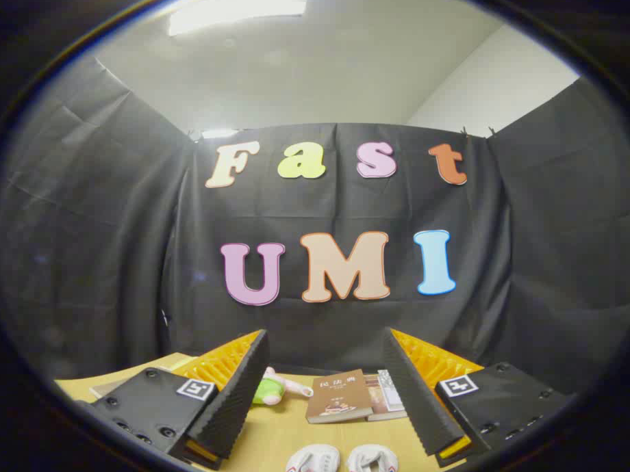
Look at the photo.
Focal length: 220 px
The plush toy near (273,390) or pixel (446,292): which one is farther away from the camera?
Answer: pixel (446,292)
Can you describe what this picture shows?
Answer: A fisheye view shows two black-and-yellow gripper fingers over a wooden table with books, a pair of white shoes and a green and pink toy, in front of black curtains with colorful letters spelling "Fast UMI".
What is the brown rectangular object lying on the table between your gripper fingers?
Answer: A book
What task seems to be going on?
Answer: Possibly picking up or tidying tabletop items
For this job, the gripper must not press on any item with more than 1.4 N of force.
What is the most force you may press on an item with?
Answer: You may press with at most 1.4 N of force.
